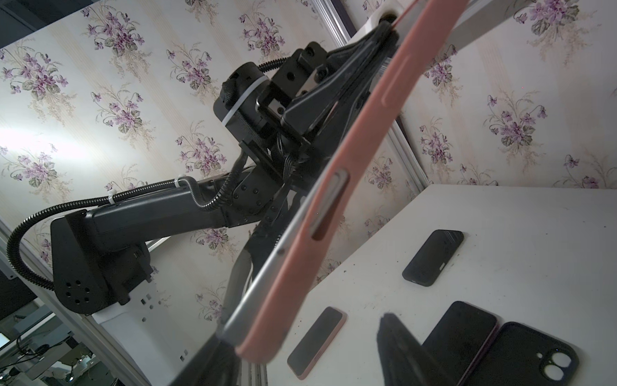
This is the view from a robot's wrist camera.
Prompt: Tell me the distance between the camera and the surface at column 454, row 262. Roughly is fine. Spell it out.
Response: Forty-eight centimetres.

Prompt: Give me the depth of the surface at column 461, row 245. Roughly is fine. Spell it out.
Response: Fifty centimetres.

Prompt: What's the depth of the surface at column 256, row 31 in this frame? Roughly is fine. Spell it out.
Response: Seventy centimetres.

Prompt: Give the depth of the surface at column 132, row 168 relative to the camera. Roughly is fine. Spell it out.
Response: Sixty-three centimetres.

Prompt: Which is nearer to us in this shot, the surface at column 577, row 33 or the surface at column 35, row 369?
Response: The surface at column 577, row 33.

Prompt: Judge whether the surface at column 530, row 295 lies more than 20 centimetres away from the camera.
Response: Yes.

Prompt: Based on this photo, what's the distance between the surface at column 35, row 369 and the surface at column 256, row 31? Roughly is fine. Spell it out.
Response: One hundred seven centimetres.

